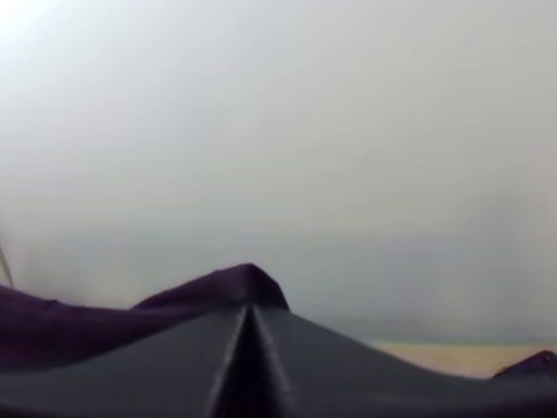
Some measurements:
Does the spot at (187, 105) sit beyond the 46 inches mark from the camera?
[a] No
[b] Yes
a
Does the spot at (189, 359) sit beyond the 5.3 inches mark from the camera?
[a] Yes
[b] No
b
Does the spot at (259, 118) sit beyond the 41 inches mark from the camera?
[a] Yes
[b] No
b
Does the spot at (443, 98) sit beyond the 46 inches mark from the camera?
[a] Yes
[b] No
b
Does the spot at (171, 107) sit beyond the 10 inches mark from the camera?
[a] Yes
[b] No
a
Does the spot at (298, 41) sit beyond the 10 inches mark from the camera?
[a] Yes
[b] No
a
